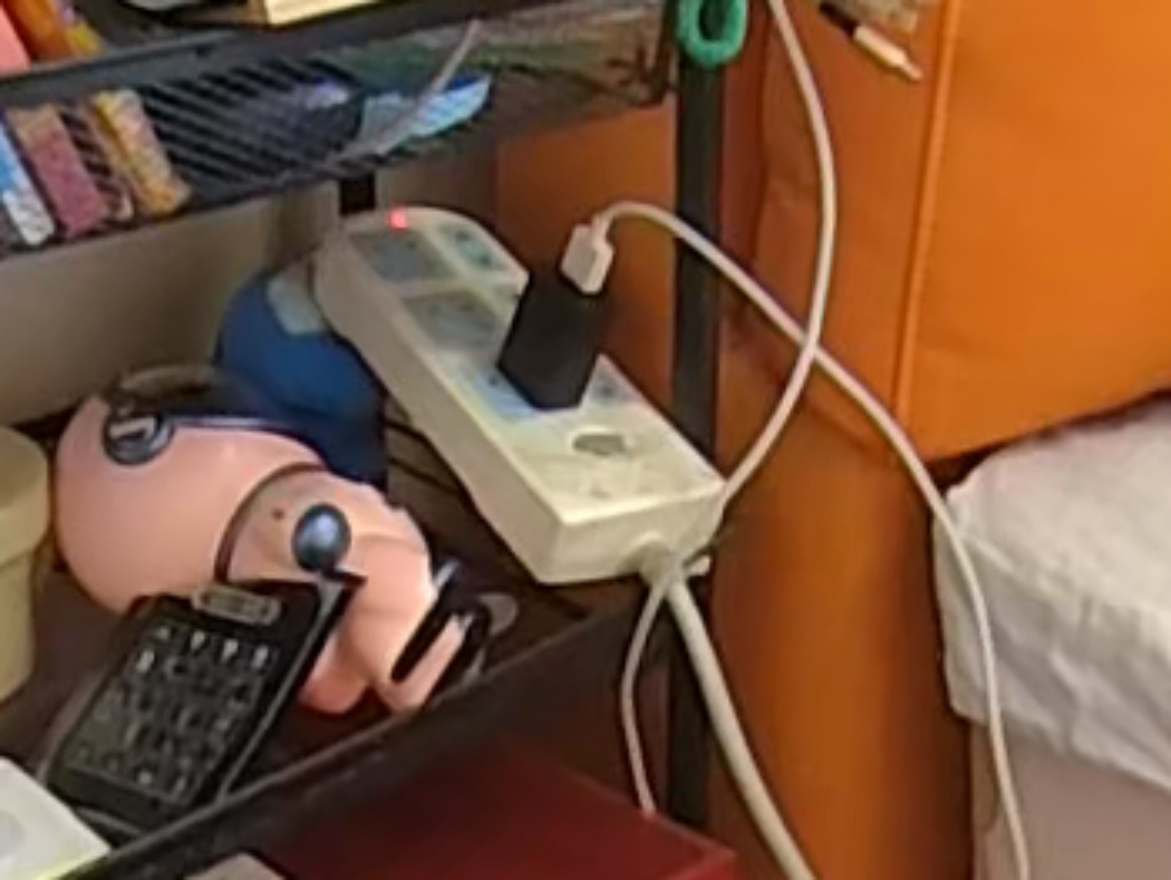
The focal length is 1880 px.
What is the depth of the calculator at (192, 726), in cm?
60.8
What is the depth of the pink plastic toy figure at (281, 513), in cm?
65.5
